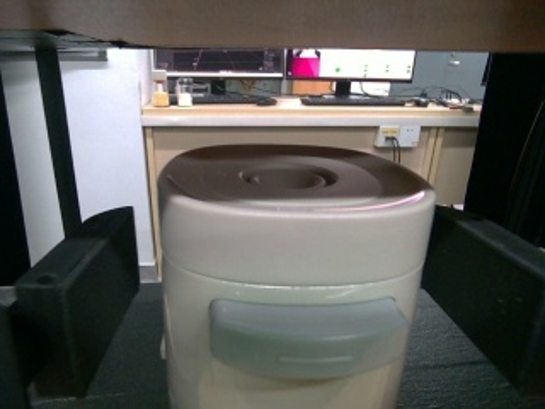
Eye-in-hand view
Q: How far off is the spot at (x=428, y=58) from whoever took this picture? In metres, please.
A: It's roughly 1.940 metres from the lens.
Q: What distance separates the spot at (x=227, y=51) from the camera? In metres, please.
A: The spot at (x=227, y=51) sits about 1.776 metres away.
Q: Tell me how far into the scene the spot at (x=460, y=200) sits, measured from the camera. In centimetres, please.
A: Maybe 175.4 centimetres.
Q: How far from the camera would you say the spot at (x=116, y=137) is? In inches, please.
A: The spot at (x=116, y=137) sits about 55.6 inches away.
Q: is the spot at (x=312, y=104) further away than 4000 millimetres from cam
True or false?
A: False.
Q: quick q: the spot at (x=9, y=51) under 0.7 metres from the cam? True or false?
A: False.
